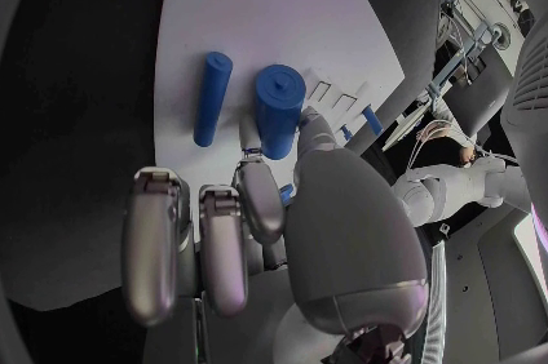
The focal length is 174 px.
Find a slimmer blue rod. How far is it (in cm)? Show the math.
Location: (211, 98)
Opposite edges: (202, 146), (220, 53)
Size in pixels = sqrt((220 - 202)^2 + (146 - 53)^2) = 95 px
Physical size ≈ 5.0 cm
Distance from the camera = focal length * physical size / size in pixels = 174 * 5.0 / 95 = 9.2 cm
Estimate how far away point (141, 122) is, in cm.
8.3
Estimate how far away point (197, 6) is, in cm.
5.9
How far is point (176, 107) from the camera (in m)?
0.090
